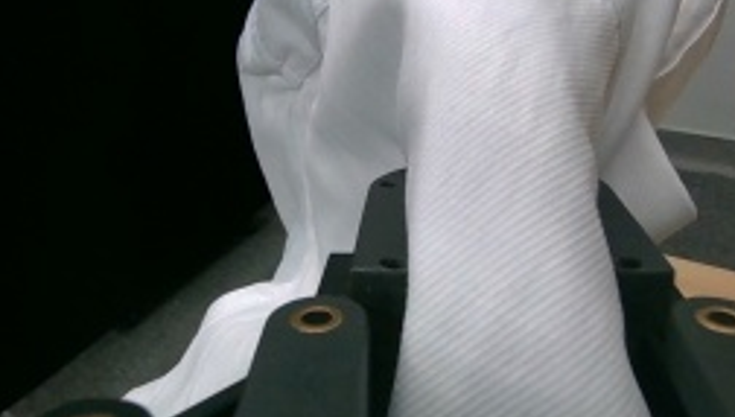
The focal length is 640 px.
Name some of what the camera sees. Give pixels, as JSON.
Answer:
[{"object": "cloth", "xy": [500, 266]}]

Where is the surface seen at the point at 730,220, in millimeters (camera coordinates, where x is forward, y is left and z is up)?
(1317, -796, -26)

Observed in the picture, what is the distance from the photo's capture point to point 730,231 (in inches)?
50.83

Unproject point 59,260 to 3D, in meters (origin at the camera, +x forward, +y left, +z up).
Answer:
(1.199, 0.547, -0.092)

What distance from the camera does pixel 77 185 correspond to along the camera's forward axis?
1.175m

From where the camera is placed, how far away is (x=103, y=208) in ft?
4.045

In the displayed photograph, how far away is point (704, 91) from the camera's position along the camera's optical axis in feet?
4.661

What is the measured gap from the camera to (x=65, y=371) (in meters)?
1.513

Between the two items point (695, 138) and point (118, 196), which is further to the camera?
point (695, 138)

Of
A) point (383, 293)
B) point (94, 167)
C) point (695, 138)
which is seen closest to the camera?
point (383, 293)

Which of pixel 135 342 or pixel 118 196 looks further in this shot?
pixel 135 342

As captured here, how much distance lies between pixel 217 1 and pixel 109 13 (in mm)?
219

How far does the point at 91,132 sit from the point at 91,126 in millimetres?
10

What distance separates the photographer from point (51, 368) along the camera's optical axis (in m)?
1.261

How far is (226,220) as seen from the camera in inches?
57.99

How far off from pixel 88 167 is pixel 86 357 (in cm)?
57.3

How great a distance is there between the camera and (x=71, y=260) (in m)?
1.219

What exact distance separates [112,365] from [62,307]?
1.019 feet
